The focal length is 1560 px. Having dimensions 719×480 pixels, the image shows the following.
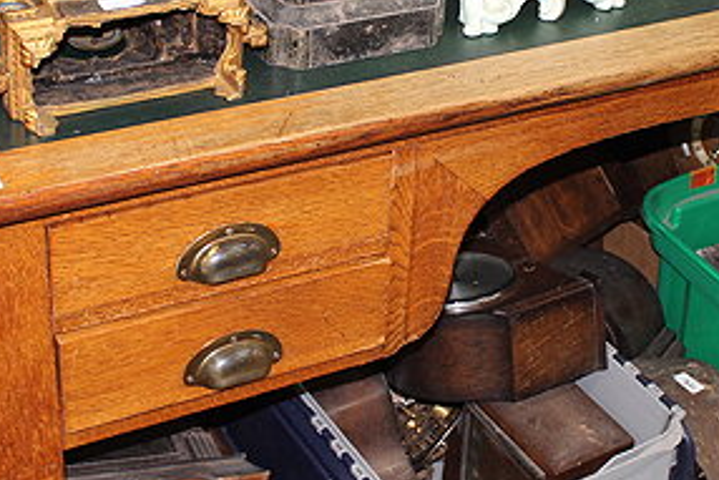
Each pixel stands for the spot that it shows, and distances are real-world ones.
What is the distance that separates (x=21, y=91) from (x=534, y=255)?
1.24 m

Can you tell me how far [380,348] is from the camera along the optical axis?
6.78ft

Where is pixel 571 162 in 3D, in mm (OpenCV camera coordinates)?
(396, -145, 2890)

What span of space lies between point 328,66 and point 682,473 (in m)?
1.00

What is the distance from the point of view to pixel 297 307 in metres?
1.95

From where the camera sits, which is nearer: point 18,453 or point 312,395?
point 18,453

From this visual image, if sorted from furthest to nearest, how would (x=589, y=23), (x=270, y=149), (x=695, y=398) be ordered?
(x=695, y=398) → (x=589, y=23) → (x=270, y=149)

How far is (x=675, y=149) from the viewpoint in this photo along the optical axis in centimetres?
302

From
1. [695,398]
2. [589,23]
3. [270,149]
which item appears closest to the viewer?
[270,149]

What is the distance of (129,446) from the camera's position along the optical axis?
2485mm

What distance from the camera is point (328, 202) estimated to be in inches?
74.6

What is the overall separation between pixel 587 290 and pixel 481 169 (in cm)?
53

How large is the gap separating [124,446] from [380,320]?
636 millimetres

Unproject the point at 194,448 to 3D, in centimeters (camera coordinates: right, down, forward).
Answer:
(-25, 32, 245)

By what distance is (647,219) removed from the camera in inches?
113

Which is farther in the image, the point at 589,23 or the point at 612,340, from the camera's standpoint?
the point at 612,340

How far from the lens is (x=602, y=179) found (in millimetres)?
2902

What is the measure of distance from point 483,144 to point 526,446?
0.62 m

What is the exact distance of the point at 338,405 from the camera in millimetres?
2448

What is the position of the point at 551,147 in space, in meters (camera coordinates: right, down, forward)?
(0.25, -0.12, 2.04)

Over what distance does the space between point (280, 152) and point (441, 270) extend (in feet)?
1.19

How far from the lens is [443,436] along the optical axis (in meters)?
2.64

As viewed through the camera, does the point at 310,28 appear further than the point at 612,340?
No
